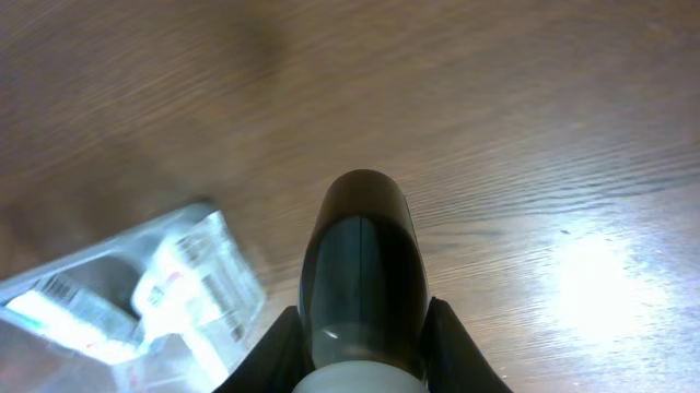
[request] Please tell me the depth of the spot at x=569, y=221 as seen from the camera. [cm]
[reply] Approximately 25.9 cm.
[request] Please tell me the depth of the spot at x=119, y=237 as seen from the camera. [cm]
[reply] Approximately 33.2 cm.
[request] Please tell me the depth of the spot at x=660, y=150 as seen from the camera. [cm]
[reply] Approximately 23.3 cm.
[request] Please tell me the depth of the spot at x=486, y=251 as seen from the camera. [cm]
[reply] Approximately 27.8 cm.
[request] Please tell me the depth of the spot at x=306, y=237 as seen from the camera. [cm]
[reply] Approximately 29.9 cm.
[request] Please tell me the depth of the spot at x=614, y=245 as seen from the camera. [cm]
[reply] Approximately 26.0 cm.
